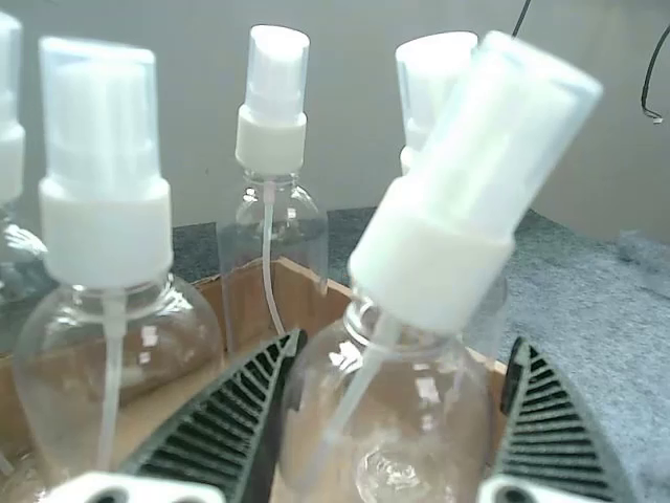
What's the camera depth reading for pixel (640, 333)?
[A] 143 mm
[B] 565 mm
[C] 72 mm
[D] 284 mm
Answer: D
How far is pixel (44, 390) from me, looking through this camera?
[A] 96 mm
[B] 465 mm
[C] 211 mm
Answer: A
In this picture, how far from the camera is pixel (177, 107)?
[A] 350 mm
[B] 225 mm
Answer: A
